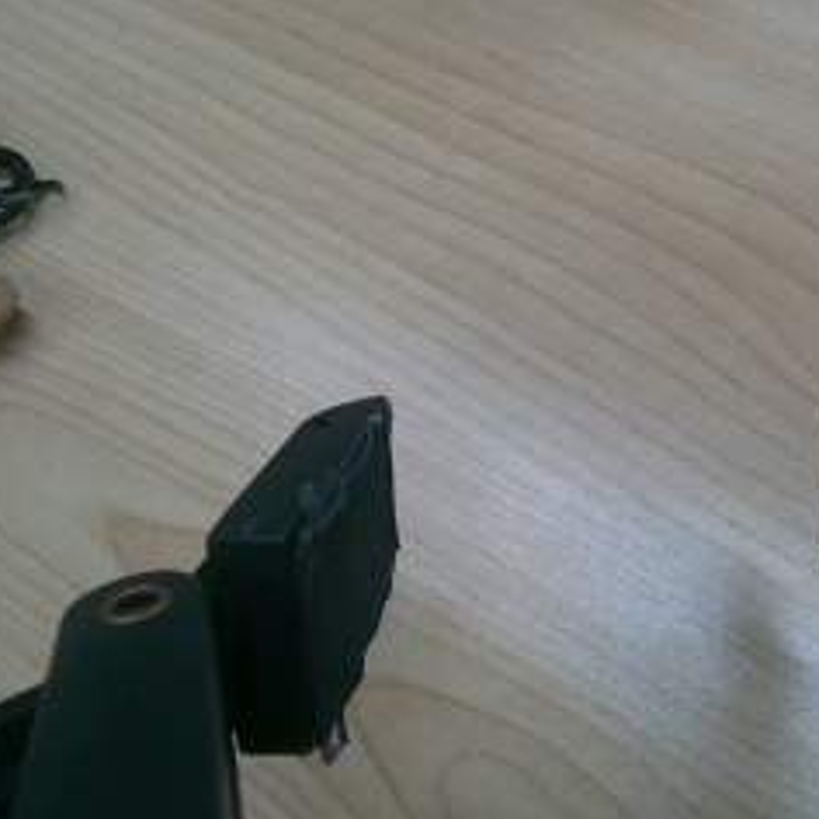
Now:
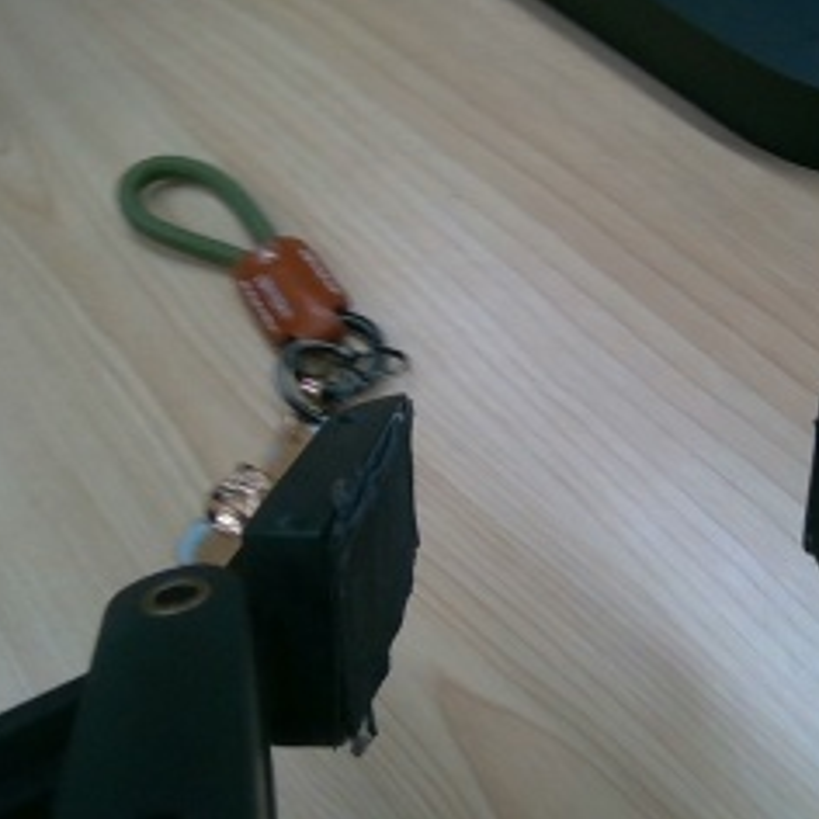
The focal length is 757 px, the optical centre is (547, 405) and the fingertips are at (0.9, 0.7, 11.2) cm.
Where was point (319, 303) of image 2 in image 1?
out of view
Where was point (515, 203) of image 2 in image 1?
[193, 24]
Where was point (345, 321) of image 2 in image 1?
out of view
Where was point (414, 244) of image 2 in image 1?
[74, 78]
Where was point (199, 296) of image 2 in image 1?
out of view
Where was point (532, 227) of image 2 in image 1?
[215, 43]
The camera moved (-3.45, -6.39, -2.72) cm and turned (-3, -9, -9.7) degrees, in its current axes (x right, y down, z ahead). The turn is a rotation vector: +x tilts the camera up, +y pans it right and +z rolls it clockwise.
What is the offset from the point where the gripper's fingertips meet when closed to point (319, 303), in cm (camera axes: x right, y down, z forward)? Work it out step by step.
Same point in image 1: out of view, so can't triangulate
Estimated depth: about 21.5 cm
Right of the camera = (x - centre x) * depth / focal length = (319 - 547) * 21.5 / 757 = -6.5 cm
Down from the camera = (y - centre y) * depth / focal length = (303 - 405) * 21.5 / 757 = -2.9 cm
Offset = (right, down, depth) - fingertips = (-6.5, -2.9, 21.5) - (0.9, 0.7, 11.2) = (-7.4, -3.6, 10.3) cm
Is that point where the fingertips would close? no
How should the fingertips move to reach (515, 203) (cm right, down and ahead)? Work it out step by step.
Same point in image 1: (193, 24)
Lens distortion: small
Corrected for the turn = (193, 24) rotated by (3, 9, 9.7) degrees = (390, -49)
Parallax in y = -49 - 203 = -252 px
Pixels from centre = -49 - 405 = -454 px
Depth = (focal length * move down - pixels from centre * move ahead) / parallax = (757 * (-6.39) - (-454) * (-2.72)) / (-252) = (-4837.23 - 1234.88) / (-252) = -6072.11 / (-252) = 24.1 cm
Right of the camera = (x - centre x) * depth / focal length = (515 - 547) * 24.1 / 757 = -1.0 cm
Down from the camera = (y - centre y) * depth / focal length = (203 - 405) * 24.1 / 757 = -6.4 cm
Offset = (right, down, depth) - fingertips = (-1.0, -6.4, 24.1) - (0.9, 0.7, 11.2) = (-1.9, -7.1, 12.9) cm
Is that point where the fingertips would close? no
